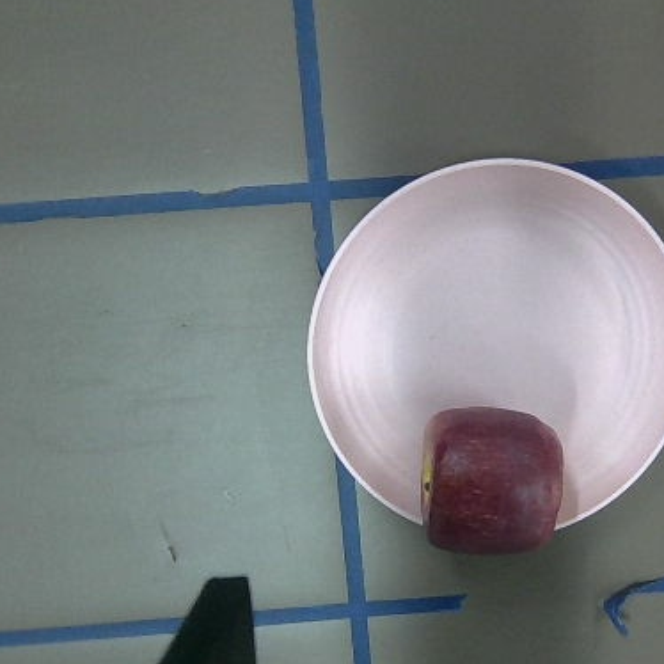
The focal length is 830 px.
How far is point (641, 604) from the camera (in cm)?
49.4
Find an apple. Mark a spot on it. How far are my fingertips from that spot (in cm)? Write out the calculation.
Where the fingertips would meet: at (499, 596), depth: about 15.9 cm
Apple: at (490, 460), depth: about 38.6 cm
Ahead = object depth - fingertip depth = 38.6 - 15.9 = 22.7 cm
Right of the fingertips: about 1.2 cm
Down from the fingertips: about -0.8 cm
Straight-line distance = sqrt(ahead^2 + right^2 + down^2) = sqrt(22.7^2 + 1.2^2 + (-0.8)^2) = 22.7 cm
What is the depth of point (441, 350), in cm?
45.0
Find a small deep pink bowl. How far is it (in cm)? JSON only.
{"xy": [503, 283], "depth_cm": 44.3}
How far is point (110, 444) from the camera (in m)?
0.460
